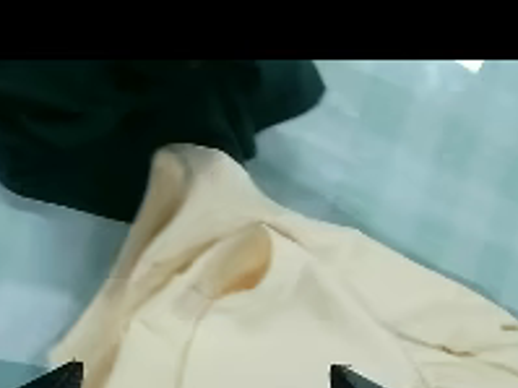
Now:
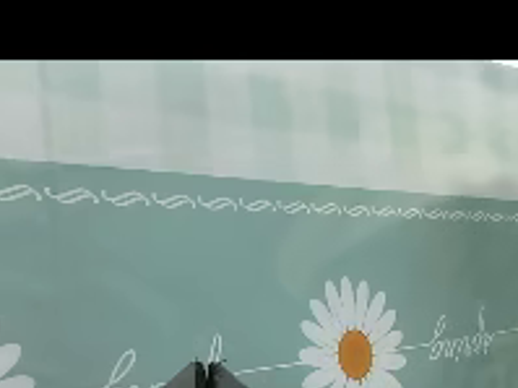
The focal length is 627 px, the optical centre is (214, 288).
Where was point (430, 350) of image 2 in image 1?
out of view
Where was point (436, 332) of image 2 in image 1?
out of view
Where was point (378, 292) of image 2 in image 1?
out of view
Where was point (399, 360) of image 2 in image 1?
out of view
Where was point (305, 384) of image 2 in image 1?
out of view
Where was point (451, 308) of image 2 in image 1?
out of view
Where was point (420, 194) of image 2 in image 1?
out of view
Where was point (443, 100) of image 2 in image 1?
out of view
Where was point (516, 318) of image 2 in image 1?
out of view
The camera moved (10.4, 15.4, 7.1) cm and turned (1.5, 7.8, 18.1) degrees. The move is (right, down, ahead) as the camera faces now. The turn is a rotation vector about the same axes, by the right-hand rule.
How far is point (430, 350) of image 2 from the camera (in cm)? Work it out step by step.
Same point in image 1: out of view, so can't triangulate
Depth by eye ≈ 53.7 cm
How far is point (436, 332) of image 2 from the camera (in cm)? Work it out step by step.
Same point in image 1: out of view, so can't triangulate
Depth by eye ≈ 54.5 cm
